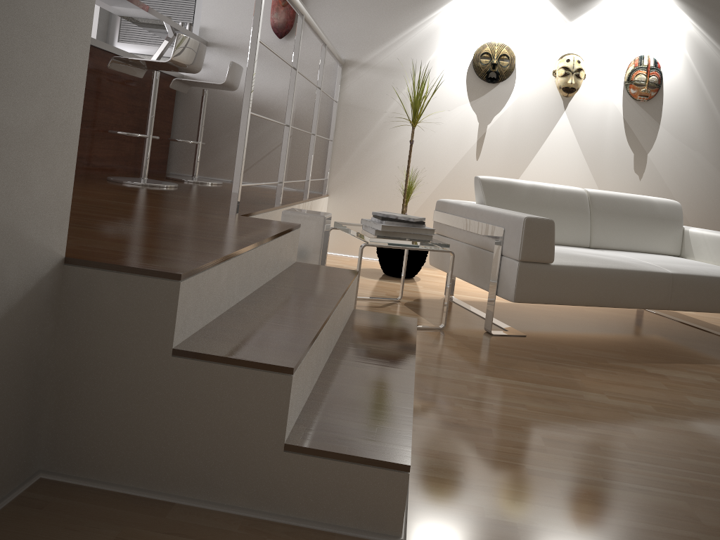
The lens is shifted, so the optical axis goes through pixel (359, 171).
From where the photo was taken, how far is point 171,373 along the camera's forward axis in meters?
1.24

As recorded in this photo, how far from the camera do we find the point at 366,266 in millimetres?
4382

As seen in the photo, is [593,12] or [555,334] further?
[593,12]

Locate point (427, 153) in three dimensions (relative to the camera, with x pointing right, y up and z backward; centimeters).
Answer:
(51, 14, -466)

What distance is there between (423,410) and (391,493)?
0.69 meters

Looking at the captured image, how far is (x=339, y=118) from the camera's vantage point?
473cm

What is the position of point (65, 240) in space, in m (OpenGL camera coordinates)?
(-0.60, -0.14, -1.25)

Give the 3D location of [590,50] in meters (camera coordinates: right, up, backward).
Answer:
(1.70, 0.89, -4.54)

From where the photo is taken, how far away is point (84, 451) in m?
1.26

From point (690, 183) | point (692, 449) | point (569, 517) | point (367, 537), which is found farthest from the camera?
point (690, 183)

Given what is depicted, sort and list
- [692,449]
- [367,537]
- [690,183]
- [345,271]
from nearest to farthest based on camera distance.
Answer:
[367,537] < [692,449] < [345,271] < [690,183]

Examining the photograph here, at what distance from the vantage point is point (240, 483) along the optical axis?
4.01 feet

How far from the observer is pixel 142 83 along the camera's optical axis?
4.22m

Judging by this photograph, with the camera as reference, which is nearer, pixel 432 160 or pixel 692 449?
pixel 692 449

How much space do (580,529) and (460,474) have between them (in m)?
0.29

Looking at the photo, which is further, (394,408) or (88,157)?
(88,157)

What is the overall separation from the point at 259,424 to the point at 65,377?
1.36 ft

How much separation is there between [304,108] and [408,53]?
35.4 inches

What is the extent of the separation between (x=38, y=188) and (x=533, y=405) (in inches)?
64.4

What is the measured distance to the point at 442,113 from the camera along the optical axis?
183 inches

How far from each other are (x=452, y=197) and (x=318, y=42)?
5.15ft

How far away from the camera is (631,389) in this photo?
7.62 feet

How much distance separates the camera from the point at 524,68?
4.59 metres
